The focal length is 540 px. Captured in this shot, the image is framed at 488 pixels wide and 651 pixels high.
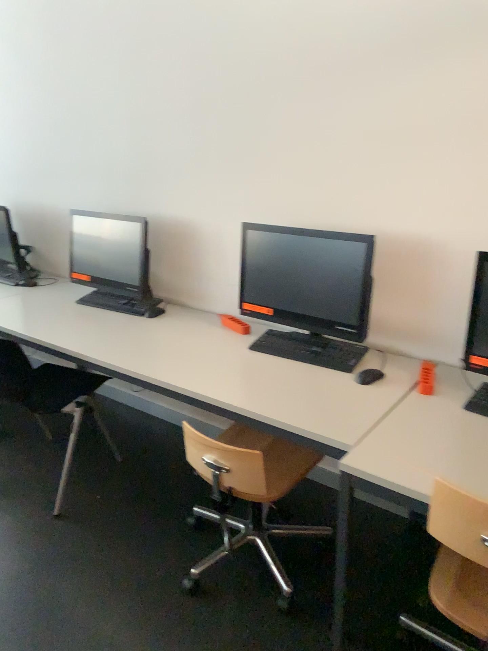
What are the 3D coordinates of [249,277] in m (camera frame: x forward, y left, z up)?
(2.24, -0.03, 0.17)

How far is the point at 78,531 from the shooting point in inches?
88.4

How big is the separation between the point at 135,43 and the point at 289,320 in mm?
1494

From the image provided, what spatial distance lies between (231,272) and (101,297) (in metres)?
0.77

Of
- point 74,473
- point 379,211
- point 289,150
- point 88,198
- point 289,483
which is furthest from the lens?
point 88,198

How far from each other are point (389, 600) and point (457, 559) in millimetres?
480

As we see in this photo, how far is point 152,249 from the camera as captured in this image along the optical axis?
2.83m

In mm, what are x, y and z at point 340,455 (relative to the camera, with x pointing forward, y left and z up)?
(1521, -274, -384)

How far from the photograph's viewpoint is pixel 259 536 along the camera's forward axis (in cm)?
214

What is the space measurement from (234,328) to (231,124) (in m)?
0.88

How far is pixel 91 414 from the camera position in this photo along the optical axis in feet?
9.40

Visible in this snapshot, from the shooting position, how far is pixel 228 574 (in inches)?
79.4

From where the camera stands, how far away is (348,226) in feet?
7.02

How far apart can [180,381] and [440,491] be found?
955 millimetres

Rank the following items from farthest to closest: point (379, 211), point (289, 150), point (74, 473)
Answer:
point (74, 473)
point (289, 150)
point (379, 211)

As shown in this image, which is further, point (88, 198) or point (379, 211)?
point (88, 198)

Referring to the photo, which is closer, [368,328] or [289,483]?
[289,483]

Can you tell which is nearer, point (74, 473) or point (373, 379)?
point (373, 379)

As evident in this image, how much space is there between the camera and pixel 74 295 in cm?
300

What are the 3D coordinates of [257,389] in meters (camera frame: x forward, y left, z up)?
(1.88, -0.05, -0.24)

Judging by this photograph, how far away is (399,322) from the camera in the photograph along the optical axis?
6.97ft

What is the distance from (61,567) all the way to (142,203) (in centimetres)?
171

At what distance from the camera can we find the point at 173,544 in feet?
7.12
